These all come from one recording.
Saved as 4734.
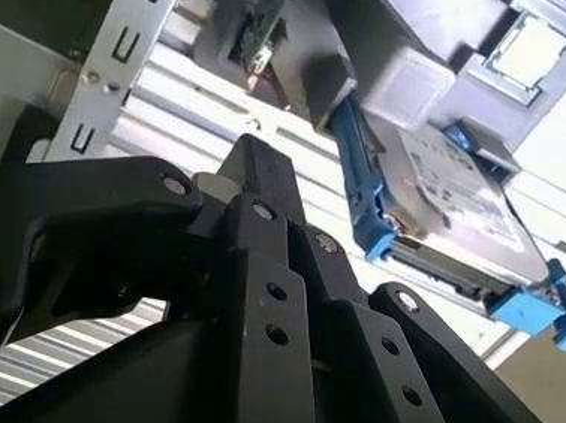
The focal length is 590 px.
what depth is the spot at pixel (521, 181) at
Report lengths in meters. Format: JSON {"result_m": 0.422}
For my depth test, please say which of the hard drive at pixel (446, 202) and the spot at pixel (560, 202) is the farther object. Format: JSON {"result": "spot at pixel (560, 202)"}
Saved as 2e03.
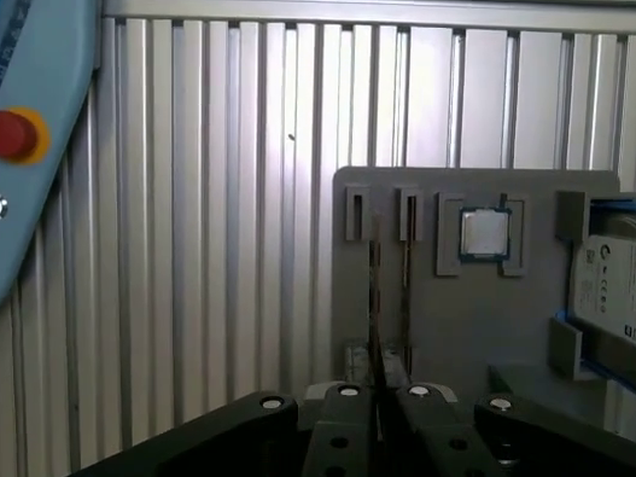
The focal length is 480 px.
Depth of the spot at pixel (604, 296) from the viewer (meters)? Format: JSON {"result_m": 0.292}
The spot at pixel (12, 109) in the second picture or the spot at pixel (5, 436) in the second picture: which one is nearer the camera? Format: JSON {"result": "spot at pixel (12, 109) in the second picture"}
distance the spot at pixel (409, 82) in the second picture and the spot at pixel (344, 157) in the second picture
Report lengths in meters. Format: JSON {"result_m": 0.070}
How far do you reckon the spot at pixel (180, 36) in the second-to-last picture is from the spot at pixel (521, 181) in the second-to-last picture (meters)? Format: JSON {"result_m": 0.253}
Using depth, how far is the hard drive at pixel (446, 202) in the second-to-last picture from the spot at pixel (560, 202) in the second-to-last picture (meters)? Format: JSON {"result_m": 0.184}
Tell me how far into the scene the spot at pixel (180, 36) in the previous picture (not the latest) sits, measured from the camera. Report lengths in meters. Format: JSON {"result_m": 0.349}
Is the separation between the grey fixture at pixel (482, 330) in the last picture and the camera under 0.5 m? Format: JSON {"result": true}
